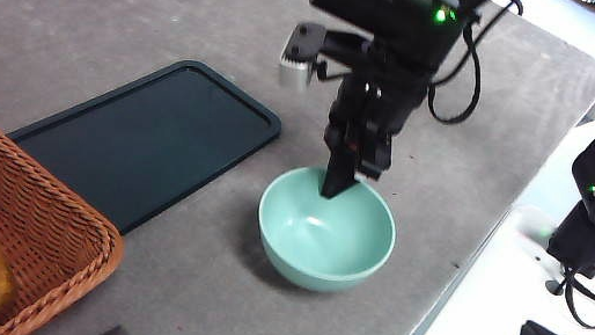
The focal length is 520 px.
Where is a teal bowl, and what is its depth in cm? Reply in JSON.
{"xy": [327, 226], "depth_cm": 50.1}
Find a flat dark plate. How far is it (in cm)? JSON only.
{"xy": [146, 136], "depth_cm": 55.8}
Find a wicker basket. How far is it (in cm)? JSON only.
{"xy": [29, 228], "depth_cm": 43.6}
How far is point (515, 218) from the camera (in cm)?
60.6
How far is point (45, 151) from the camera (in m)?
0.515
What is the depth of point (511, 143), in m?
0.708
